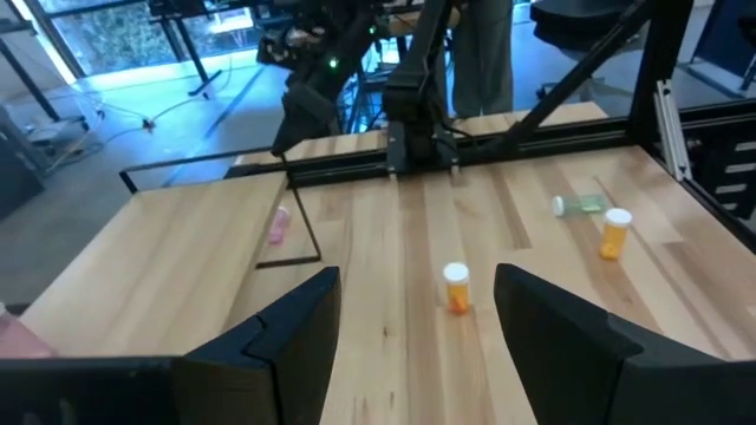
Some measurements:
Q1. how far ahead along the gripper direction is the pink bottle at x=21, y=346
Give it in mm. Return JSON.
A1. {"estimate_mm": 117}

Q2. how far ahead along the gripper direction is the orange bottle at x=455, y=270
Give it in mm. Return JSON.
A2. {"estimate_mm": 267}

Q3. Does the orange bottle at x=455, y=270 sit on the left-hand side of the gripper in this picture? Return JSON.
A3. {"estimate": false}

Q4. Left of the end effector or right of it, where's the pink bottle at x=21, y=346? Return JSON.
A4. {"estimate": "left"}

